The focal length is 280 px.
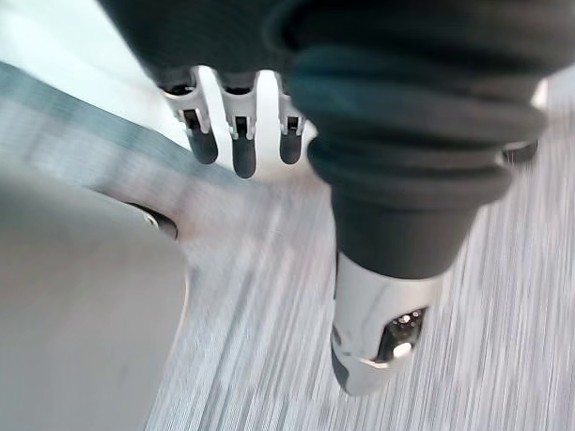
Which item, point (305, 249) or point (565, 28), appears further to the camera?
point (305, 249)

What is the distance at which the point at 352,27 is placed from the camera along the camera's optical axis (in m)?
0.079

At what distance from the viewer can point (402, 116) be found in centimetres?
8.2

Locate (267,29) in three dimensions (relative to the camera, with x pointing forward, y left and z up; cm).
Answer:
(11.3, 0.8, 7.2)

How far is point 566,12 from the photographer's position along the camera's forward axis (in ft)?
0.246

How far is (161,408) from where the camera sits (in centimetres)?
53.3

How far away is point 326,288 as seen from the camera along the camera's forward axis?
0.695 meters

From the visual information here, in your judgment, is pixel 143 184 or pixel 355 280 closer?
pixel 355 280

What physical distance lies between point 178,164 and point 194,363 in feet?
1.279

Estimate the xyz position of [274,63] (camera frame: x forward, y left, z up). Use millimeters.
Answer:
(114, 5, 59)

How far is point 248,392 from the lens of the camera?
0.588 m

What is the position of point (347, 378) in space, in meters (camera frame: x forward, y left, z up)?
(0.145, -0.031, -0.084)

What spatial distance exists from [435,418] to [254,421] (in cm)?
58.5

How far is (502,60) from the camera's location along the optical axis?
0.255 feet

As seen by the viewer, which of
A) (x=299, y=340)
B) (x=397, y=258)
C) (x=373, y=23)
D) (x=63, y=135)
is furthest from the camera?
(x=299, y=340)

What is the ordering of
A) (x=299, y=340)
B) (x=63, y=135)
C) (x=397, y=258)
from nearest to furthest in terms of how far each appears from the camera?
(x=397, y=258) < (x=63, y=135) < (x=299, y=340)

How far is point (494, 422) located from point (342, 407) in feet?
2.358

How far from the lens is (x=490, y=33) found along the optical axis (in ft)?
0.239

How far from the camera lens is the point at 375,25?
0.248 feet

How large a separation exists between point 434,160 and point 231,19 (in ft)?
0.317

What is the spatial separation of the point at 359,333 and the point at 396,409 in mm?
829

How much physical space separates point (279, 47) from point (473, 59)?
0.221 feet

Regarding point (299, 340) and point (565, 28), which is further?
point (299, 340)
